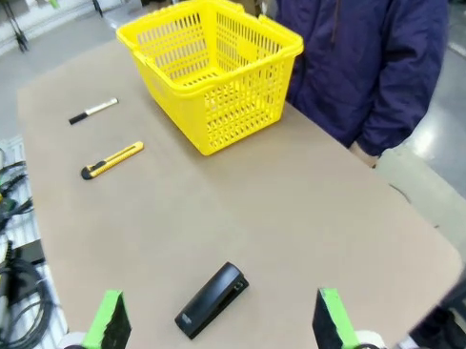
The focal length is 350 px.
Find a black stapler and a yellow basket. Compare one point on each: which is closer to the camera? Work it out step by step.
Black stapler: pixel (228, 283), depth ≈ 45.3 cm
Yellow basket: pixel (214, 64), depth ≈ 85.3 cm
Comparison: 45.3 < 85.3
Closer: black stapler
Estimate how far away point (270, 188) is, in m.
0.607
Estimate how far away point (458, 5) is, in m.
3.197
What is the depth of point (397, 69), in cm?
61.7
